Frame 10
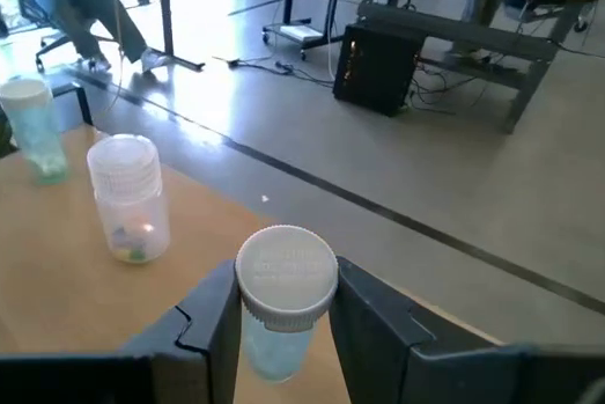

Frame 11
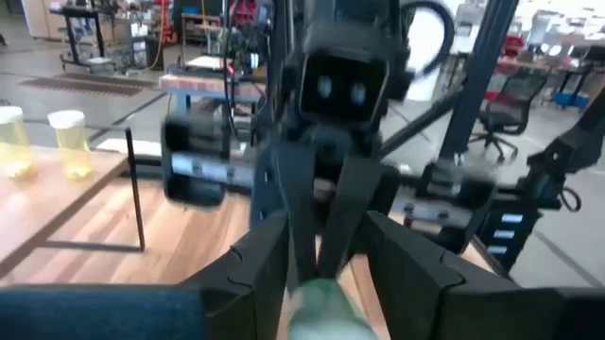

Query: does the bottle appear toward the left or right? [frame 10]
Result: Left
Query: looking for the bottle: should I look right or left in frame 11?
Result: Left
